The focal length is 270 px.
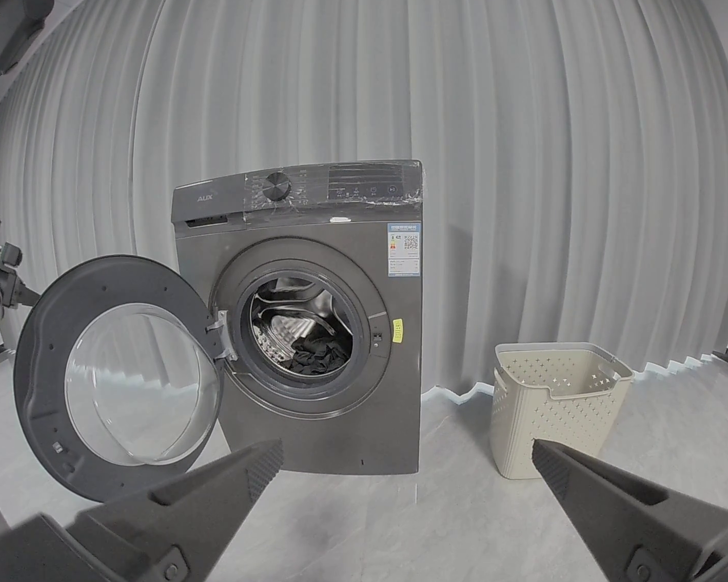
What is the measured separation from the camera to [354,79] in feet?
2.79

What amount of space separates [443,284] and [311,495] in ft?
2.77

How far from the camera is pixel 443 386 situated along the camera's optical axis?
3.604 ft

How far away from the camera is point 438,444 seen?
2.614ft

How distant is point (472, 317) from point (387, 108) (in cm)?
84.2

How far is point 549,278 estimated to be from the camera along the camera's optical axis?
89.8cm

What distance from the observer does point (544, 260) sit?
88.8 cm

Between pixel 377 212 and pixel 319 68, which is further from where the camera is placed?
pixel 319 68

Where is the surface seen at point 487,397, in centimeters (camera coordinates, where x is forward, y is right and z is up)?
(102.6, 52.8, -46.2)

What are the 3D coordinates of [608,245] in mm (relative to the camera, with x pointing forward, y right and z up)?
(806, 982, 204)

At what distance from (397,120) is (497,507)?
4.126ft

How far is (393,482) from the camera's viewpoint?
666 millimetres

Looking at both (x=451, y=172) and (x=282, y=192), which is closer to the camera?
(x=282, y=192)

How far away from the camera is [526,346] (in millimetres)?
739

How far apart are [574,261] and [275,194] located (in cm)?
104.7

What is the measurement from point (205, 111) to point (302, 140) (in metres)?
0.43

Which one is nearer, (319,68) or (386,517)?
(386,517)

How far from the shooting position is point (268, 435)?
0.69 m

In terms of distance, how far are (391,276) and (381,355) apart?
0.18m

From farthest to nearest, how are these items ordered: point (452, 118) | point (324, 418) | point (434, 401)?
point (434, 401), point (452, 118), point (324, 418)

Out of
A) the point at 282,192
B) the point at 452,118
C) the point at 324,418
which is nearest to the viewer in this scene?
the point at 282,192

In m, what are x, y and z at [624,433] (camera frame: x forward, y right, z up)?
(0.617, 0.958, -0.527)

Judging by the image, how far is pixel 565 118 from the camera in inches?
29.03
